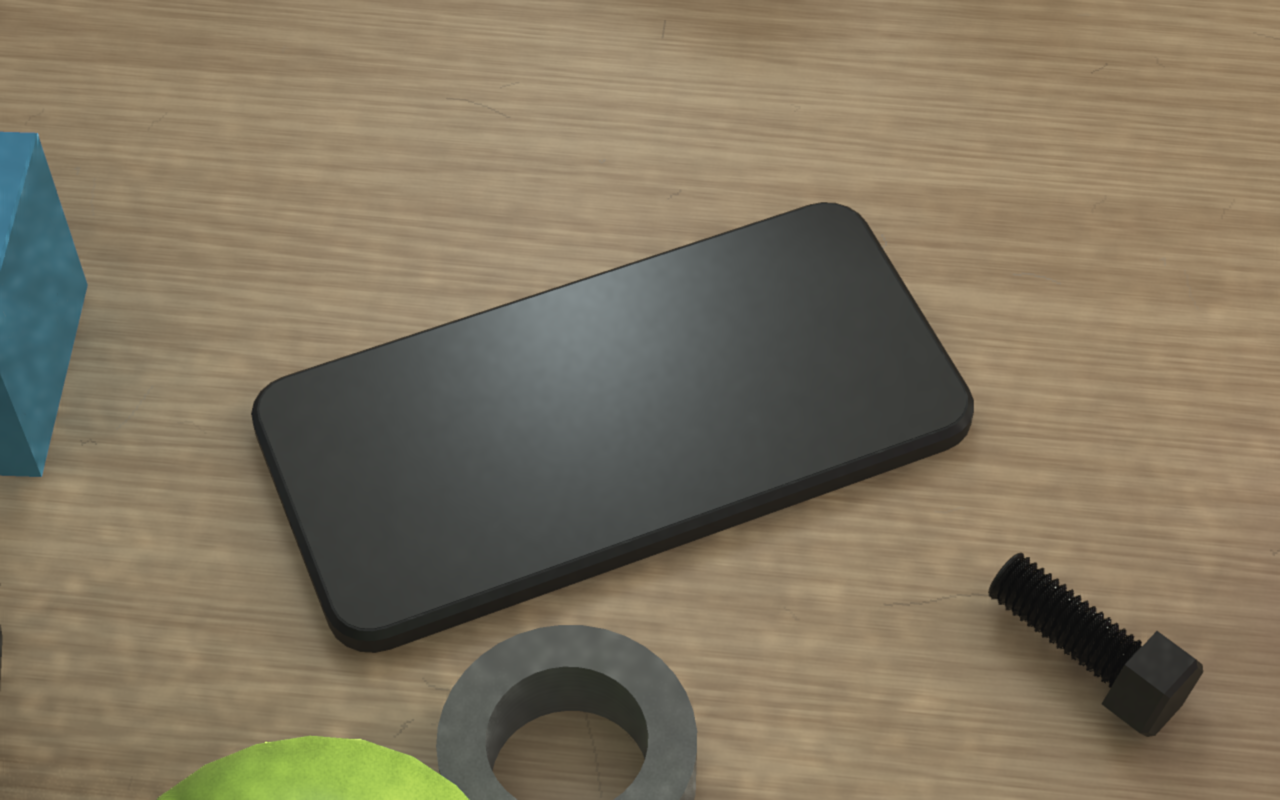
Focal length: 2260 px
depth from camera for the phone at <603, 423>
(in inches) Number only.
Answer:
19.7
Report the depth value at the bolt at <1101, 646>. (in inches) Number only.
Answer:
18.1
So how long's the phone at <603, 423>? (in inches) Number only.
Answer:
5.9
